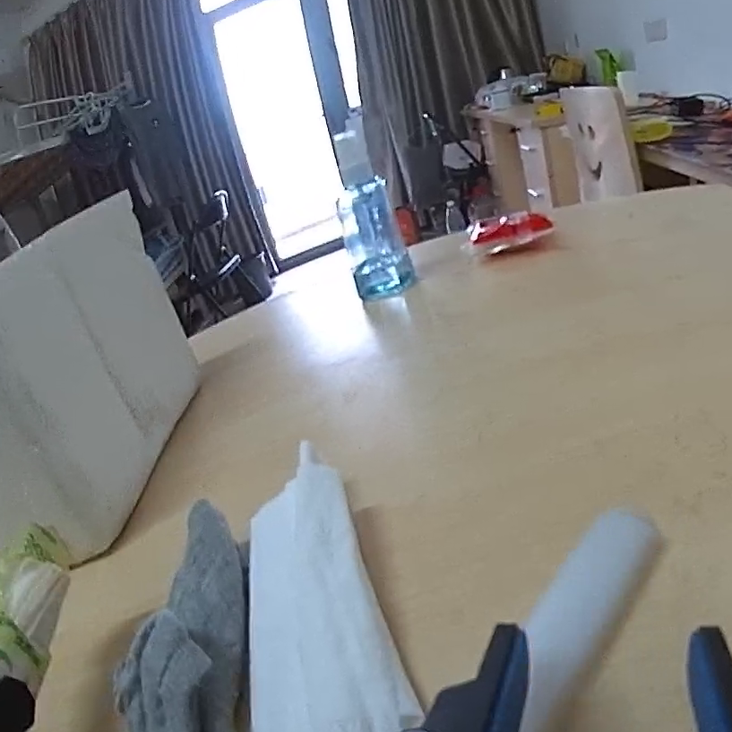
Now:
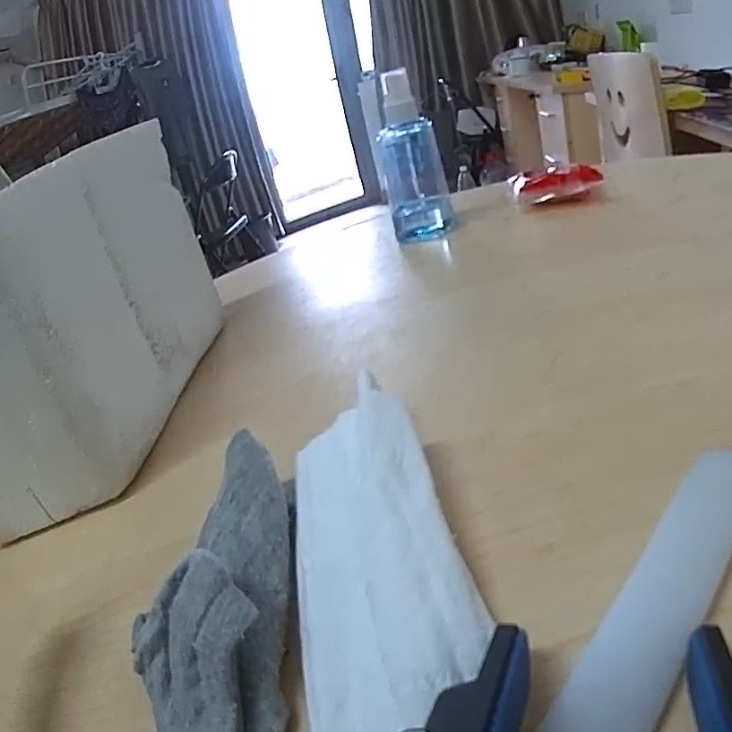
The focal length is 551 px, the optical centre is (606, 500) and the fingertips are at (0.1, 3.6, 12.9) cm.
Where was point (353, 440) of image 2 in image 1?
[293, 509]
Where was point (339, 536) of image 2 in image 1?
[279, 597]
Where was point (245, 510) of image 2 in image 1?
[204, 572]
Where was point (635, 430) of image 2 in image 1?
[549, 492]
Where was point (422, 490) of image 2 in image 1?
[345, 559]
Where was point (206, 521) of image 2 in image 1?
[174, 582]
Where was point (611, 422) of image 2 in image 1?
[529, 484]
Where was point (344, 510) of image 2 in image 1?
[284, 574]
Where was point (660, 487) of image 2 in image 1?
[563, 550]
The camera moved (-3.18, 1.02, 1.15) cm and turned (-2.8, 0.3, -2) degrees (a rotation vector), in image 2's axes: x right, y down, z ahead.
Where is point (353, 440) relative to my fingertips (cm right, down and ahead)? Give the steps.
Match in image 1: (293, 509)
Lens distortion: too large to triangulate
Estimated depth ~ 16.1 cm
Right of the camera ~ -8.0 cm
Down from the camera ~ -1.9 cm
Offset = (right, down, depth) - fingertips = (-8.0, -1.9, 16.1) - (0.1, 3.6, 12.9) = (-8.1, -5.5, 3.2) cm
Between the fingers? no
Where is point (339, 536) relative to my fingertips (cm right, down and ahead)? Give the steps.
Match in image 1: (279, 597)
Lens distortion: too large to triangulate
Estimated depth ~ 14.1 cm
Right of the camera ~ -7.5 cm
Down from the camera ~ 1.0 cm
Offset = (right, down, depth) - fingertips = (-7.5, 1.0, 14.1) - (0.1, 3.6, 12.9) = (-7.6, -2.6, 1.2) cm
Between the fingers? no
